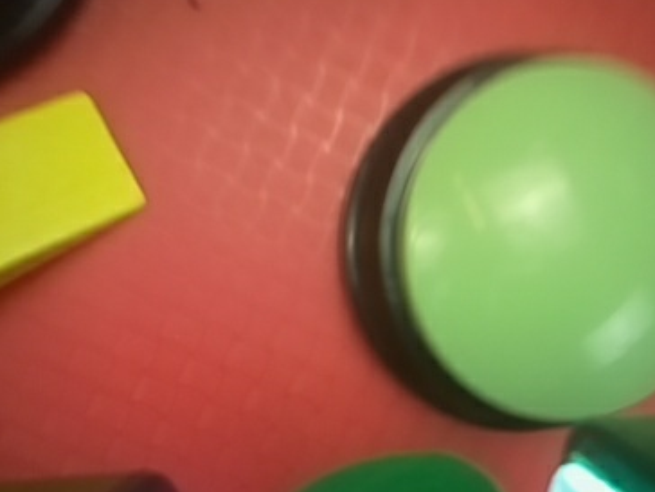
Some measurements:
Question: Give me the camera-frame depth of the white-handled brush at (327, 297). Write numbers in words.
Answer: White-handled brush not visible.

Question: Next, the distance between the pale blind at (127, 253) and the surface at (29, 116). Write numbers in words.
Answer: Can't see any pale blind.

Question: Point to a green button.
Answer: (564, 229)

